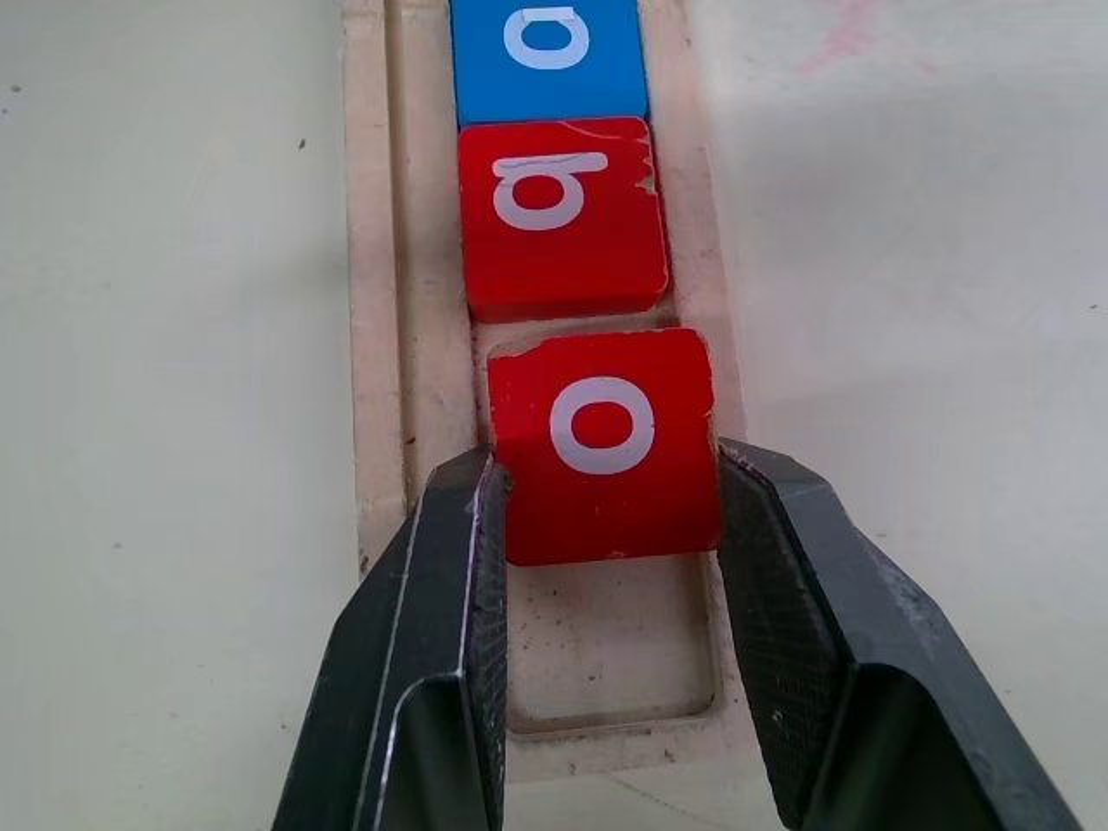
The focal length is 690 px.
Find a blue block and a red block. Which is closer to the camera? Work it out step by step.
Blue block: at (575, 68), depth ≈ 11.4 cm
Red block: at (601, 416), depth ≈ 9.3 cm
Depths: 9.3 < 11.4
Closer to the camera: red block
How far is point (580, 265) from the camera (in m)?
0.11
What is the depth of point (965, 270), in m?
0.12
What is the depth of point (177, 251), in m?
0.12
